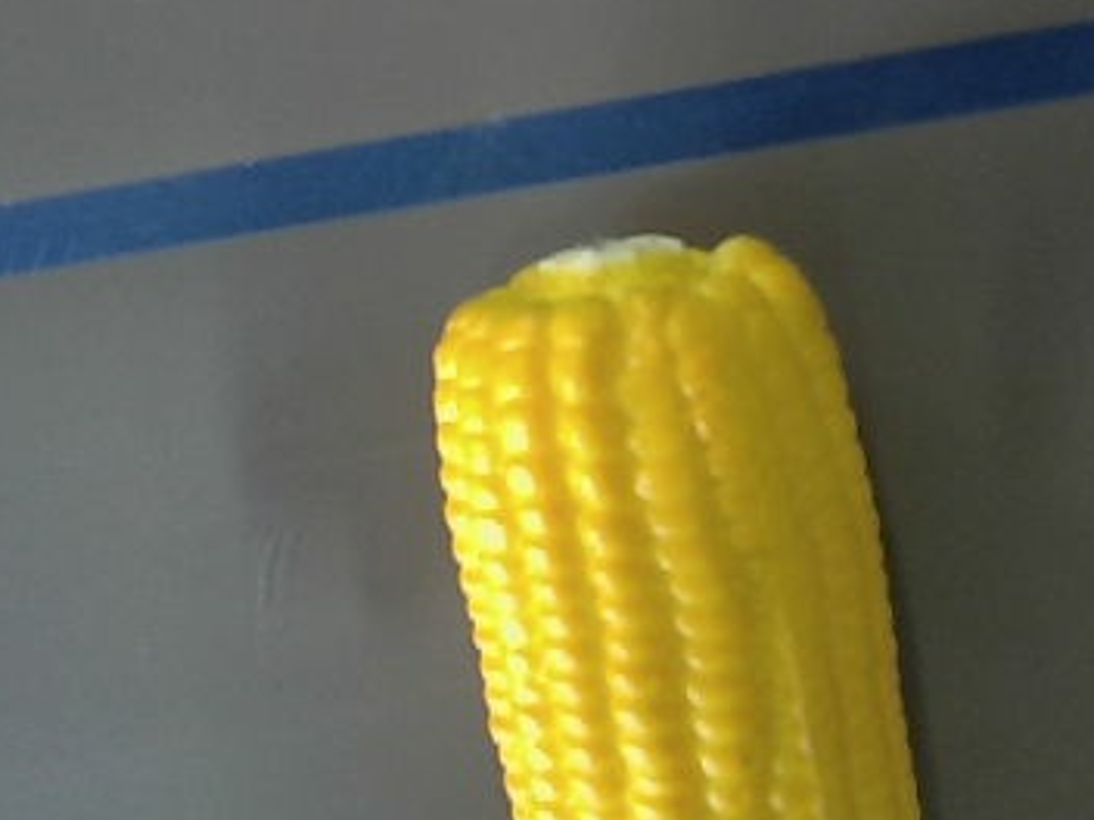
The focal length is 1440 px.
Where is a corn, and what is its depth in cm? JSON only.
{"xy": [663, 520], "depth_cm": 16.6}
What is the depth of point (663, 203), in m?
0.202
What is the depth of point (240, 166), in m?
0.204
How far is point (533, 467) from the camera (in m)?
0.166
